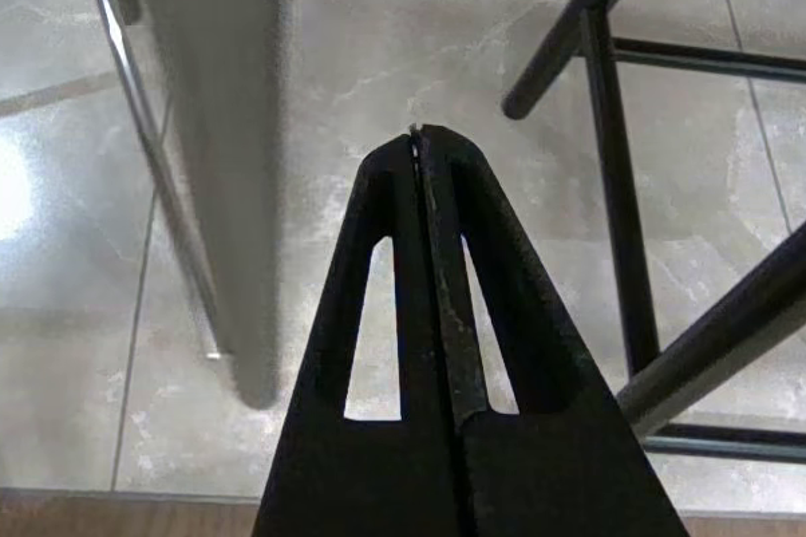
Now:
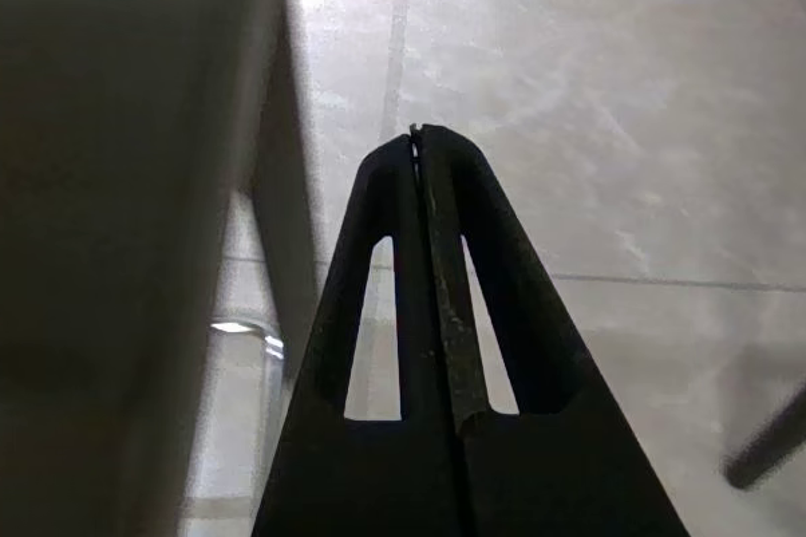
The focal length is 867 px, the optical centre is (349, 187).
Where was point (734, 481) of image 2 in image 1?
[509, 112]
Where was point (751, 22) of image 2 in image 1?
out of view
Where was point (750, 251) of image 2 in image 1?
out of view
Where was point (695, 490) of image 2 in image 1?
[475, 120]
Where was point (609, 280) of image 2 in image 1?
out of view
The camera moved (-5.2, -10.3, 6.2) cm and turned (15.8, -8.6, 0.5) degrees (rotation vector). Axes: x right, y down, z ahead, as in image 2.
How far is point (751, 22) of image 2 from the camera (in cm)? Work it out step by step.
In image 1: out of view, so can't triangulate
Depth ≈ 127.3 cm
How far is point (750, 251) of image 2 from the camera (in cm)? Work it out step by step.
In image 1: out of view, so can't triangulate
Depth ≈ 95.9 cm
